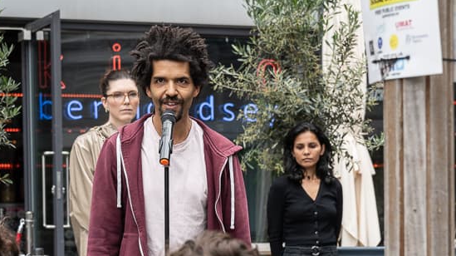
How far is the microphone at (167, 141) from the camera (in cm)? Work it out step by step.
Edges: (168, 109), (164, 166)
True size parallel to the image plane: about 19.7 cm
Size in the image = sqrt((168 - 164)^2 + (166 - 109)^2) = 57 px
Focal length: about 2470 px
Depth = focal length * true size / size in the image = 2470 * 19.7 / 57 = 853.7 cm
